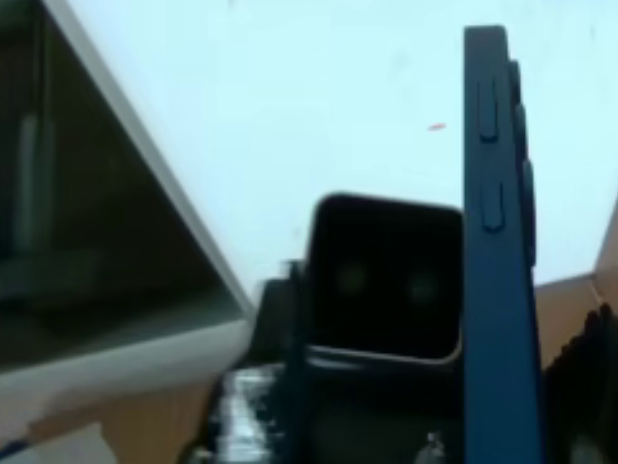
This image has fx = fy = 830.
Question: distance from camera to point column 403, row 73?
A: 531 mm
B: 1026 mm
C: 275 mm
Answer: A

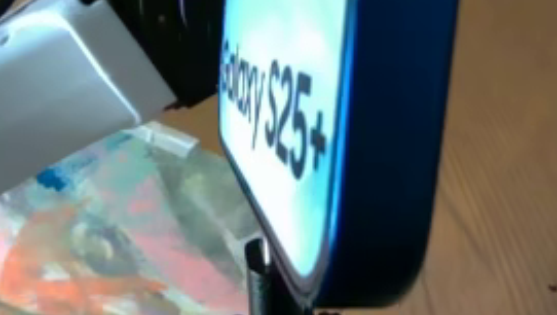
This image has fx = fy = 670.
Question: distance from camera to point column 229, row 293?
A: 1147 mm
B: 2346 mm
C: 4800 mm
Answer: A

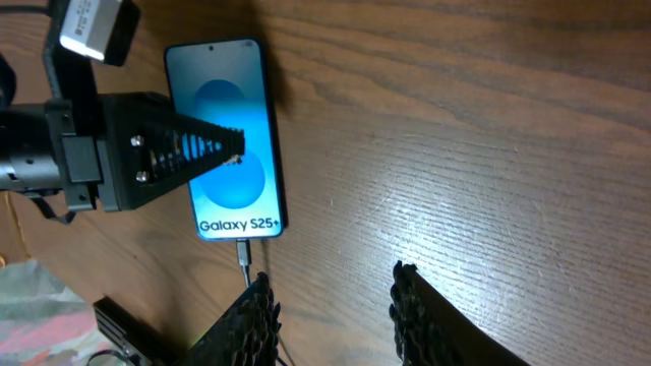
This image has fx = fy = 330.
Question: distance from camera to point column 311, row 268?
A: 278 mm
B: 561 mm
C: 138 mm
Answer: A

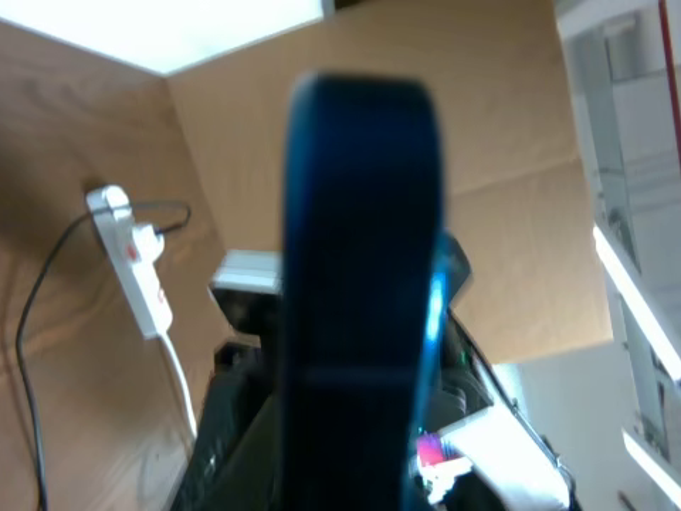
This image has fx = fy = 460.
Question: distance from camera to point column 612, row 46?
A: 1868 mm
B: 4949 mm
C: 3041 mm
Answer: C

